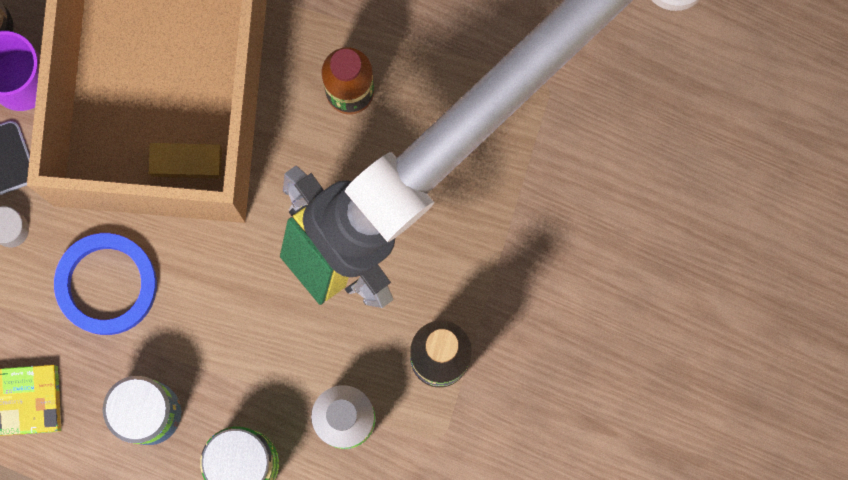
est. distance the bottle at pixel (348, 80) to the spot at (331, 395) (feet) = 1.0
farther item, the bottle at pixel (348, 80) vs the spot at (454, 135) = bottle at pixel (348, 80)
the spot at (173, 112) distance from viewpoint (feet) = 8.1
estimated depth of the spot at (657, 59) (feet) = 8.1
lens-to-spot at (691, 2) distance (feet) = 8.0
